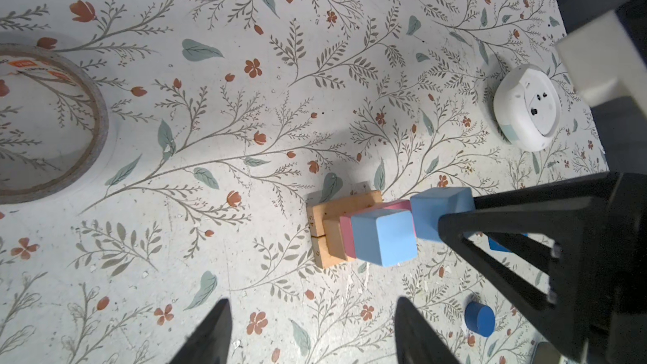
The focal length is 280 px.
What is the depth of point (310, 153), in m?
0.265
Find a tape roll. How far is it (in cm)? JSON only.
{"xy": [6, 125], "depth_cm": 17.9}
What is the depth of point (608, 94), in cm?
11.5
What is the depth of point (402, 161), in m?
0.310
